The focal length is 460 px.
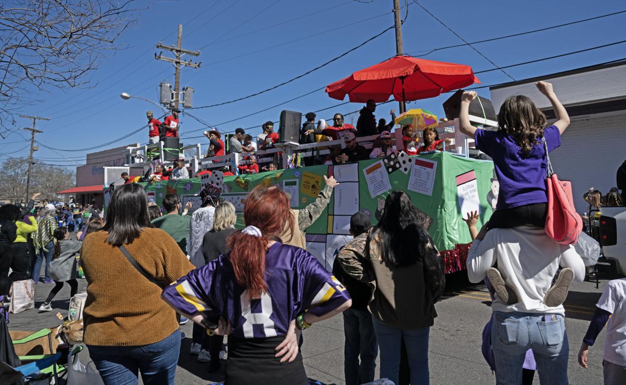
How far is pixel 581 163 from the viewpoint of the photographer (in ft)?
56.4

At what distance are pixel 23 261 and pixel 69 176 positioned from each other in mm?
70528

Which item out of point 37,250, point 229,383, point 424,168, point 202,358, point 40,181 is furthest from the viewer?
point 40,181

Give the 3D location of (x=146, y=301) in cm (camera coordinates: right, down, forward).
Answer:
(-102, 67, 280)

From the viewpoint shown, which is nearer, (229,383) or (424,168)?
(229,383)

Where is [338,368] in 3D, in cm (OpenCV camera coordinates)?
(27, 191, 496)

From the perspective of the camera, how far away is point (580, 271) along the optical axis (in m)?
2.48

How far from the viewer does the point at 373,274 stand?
3238 millimetres

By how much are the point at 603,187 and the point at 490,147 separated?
55.3ft

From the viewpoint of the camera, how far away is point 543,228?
243cm

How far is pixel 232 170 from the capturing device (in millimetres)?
11070

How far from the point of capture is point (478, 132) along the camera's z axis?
2654mm

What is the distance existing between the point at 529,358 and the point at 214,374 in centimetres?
328

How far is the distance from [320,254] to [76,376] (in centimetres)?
537

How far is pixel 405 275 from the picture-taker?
3.19 m

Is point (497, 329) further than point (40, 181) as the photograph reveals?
No

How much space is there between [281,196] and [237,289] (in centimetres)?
51

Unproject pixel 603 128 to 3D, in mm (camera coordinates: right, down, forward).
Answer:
(10495, -2318, 16578)

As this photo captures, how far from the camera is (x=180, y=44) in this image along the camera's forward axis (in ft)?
83.3

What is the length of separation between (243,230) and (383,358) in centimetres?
171

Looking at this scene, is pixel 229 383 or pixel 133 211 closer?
pixel 229 383

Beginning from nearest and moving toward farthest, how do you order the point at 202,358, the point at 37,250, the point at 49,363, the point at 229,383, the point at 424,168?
the point at 229,383, the point at 49,363, the point at 202,358, the point at 424,168, the point at 37,250

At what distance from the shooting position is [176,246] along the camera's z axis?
2953 mm
